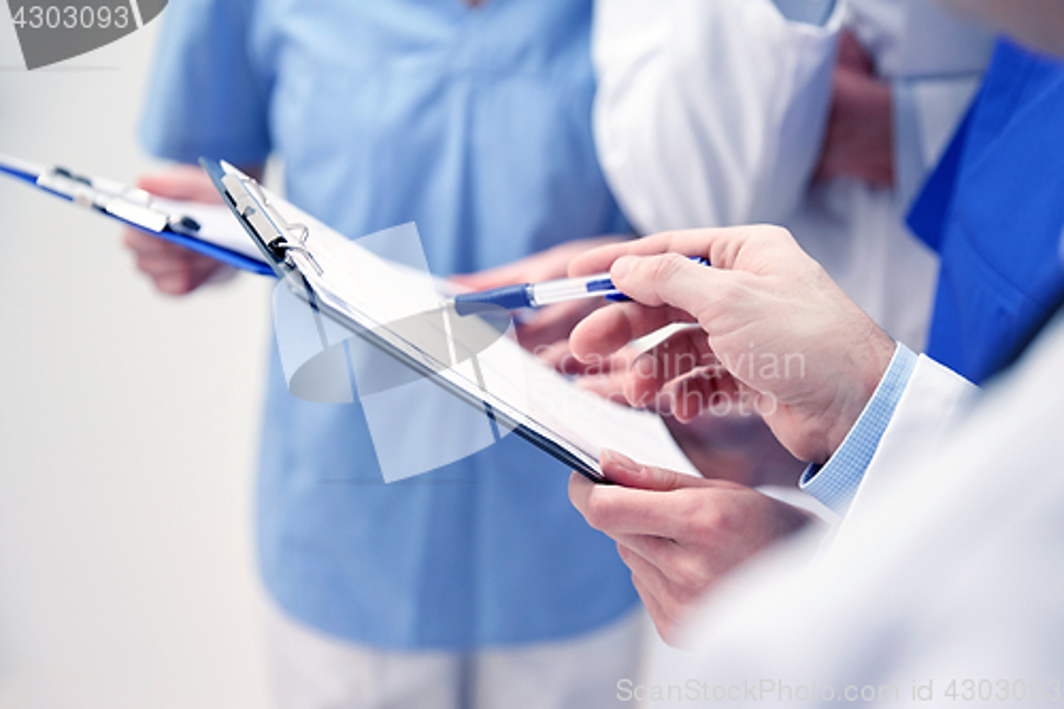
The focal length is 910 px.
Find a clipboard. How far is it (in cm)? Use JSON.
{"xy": [409, 354], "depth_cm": 38.4}
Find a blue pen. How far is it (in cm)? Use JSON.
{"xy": [543, 292], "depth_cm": 46.3}
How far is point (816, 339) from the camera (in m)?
0.408
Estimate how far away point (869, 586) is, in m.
0.312
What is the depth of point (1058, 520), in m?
0.295
